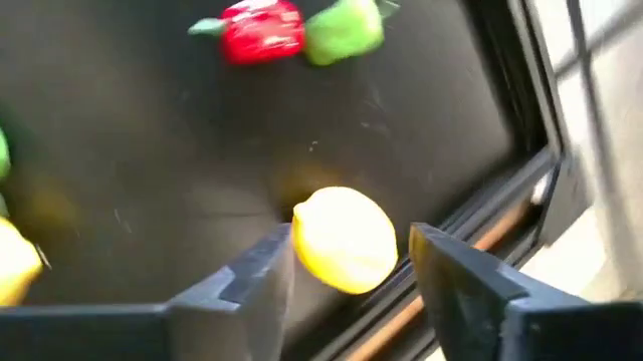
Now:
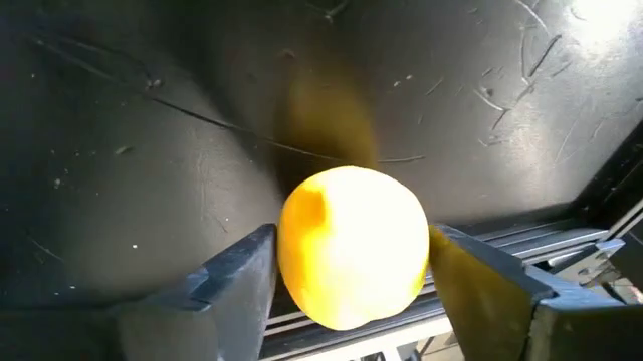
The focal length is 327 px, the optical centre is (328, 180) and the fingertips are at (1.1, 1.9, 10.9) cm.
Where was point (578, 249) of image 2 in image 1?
[547, 176]
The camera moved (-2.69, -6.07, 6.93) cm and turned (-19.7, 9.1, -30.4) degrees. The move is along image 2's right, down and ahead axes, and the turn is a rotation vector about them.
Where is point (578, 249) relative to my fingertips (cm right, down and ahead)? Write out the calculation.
In image 1: (547, 176)
Lens distortion: small
With the camera's turn undone = (547, 176) rotated by (19.7, -9.1, 30.4) degrees = (484, 163)
Parallax in x = 484 − 578 = -94 px
Pixels from centre = 484 − 328 = 156 px
Depth = (focal length × move right − pixels from centre × move ahead) / parallax = (327 × (-2.69) − 156 × 6.93) / (-94) = (-879.63 − 1081.08) / (-94) = -1960.71 / (-94) = 20.9 cm
Right of the camera ≈ 16.2 cm
Down from the camera ≈ 4.5 cm
From the fingertips = (right, down, depth) − fingertips = (16.2, 4.5, 20.9) − (1.1, 1.9, 10.9) = (15.1, 2.6, 10.0) cm
Would closing now pinch that exact spot? no
